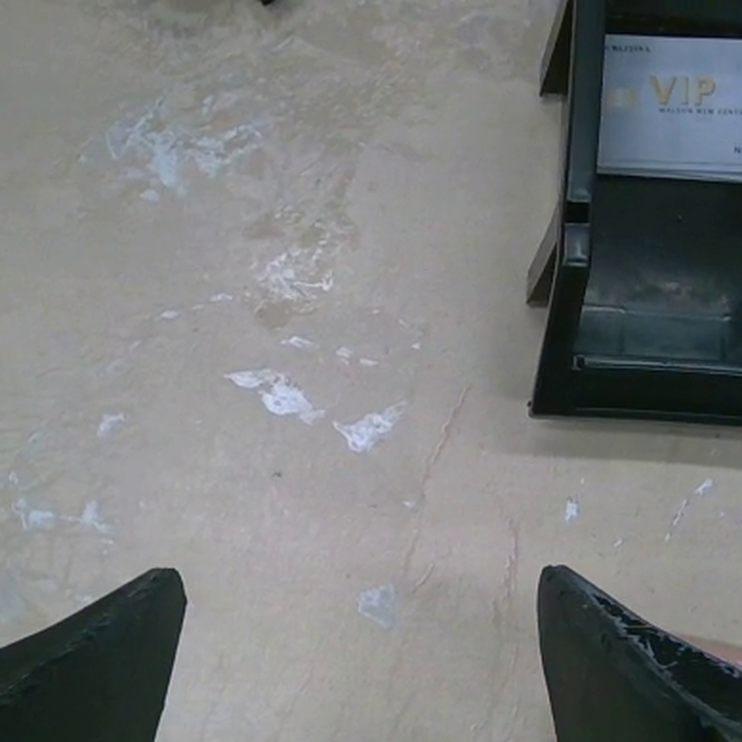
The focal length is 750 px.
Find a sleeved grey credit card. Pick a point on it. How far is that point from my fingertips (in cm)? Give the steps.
Where the fingertips would meet: pixel (357, 583), depth ≈ 14.8 cm
Sleeved grey credit card: pixel (700, 107), depth ≈ 30.1 cm
Forward = object depth - fingertip depth = 30.1 - 14.8 = 15.3 cm
Right of the fingertips ≈ 13.2 cm
Down from the fingertips ≈ -16.9 cm
Distance = sqrt(forward^2 + right^2 + down^2) = sqrt(15.3^2 + 13.2^2 + (-16.9)^2) = 26.3 cm
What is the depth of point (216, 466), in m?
0.303
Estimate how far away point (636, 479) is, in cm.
29.7
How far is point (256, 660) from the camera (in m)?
0.295
